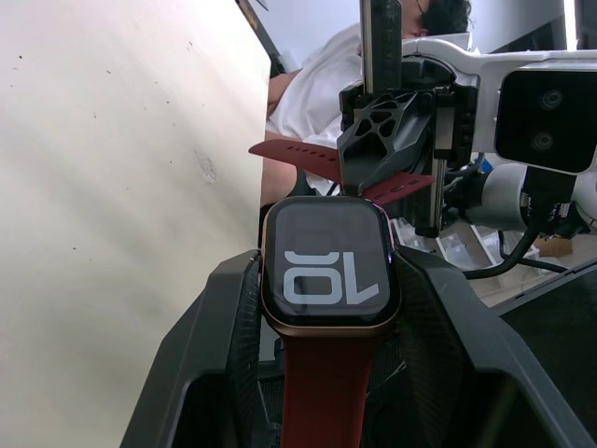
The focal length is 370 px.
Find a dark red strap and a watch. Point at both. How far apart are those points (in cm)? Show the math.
Dark red strap: pixel (328, 371), depth ≈ 9.0 cm
Watch: pixel (330, 288), depth ≈ 8.5 cm
Offset across the image ≈ 2.1 cm
Depth offset = 9.0 − 8.5 = 0.5 cm
Total distance = √(offset across the image² + depth offset²) = √(2.1² + 0.5²) = 2.2 cm
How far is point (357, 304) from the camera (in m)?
0.08
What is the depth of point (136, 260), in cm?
18.0
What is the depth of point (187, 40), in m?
0.35
